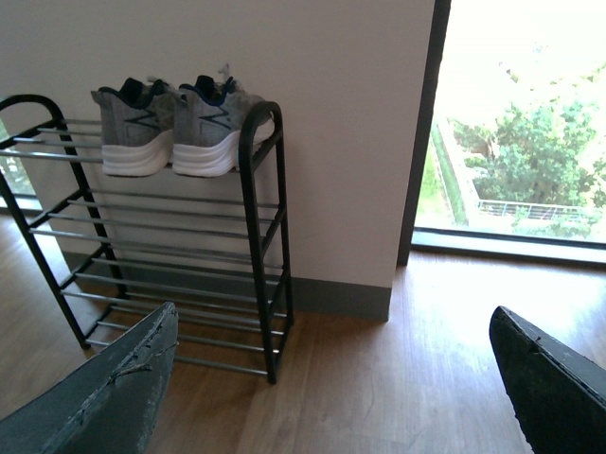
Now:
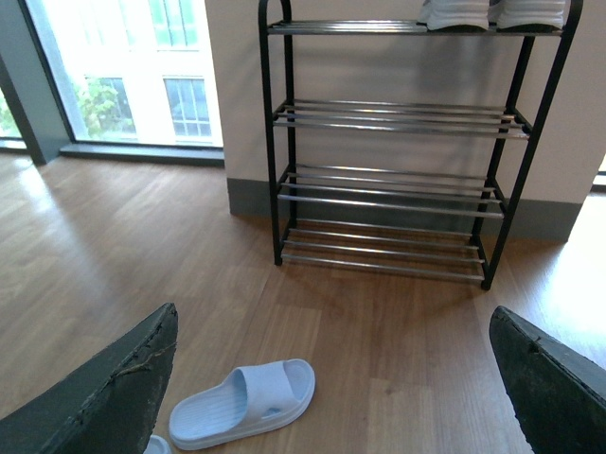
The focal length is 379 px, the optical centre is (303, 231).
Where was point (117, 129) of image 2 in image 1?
hidden
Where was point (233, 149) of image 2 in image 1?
hidden
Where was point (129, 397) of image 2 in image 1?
on the gripper
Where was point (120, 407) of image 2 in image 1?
on the gripper
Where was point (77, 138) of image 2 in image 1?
hidden
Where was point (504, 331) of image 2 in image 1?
on the gripper
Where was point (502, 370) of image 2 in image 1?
on the gripper
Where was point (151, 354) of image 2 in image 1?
on the gripper
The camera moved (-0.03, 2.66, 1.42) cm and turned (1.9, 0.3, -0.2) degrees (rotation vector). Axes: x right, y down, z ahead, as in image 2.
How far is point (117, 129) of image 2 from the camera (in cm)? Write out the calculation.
Match in image 1: hidden, so can't triangulate
Estimated depth ≈ 160.0 cm
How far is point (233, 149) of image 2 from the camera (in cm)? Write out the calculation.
Match in image 1: hidden, so can't triangulate
Estimated depth ≈ 108.1 cm
